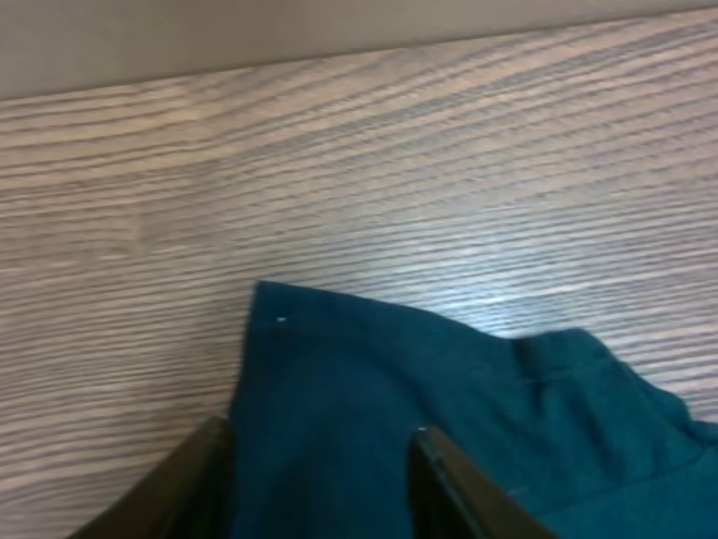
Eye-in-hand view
Tell me if the spot at [717, 195] is nearer to the camera than 4 inches.
[A] Yes [B] No

B

What's the depth to the spot at [243, 394]?
[A] 7.1 inches [B] 3.4 inches

A

depth from camera for the spot at [223, 412]
[A] 1.7 inches [B] 7.1 inches [C] 0.9 inches [D] 3.5 inches

B

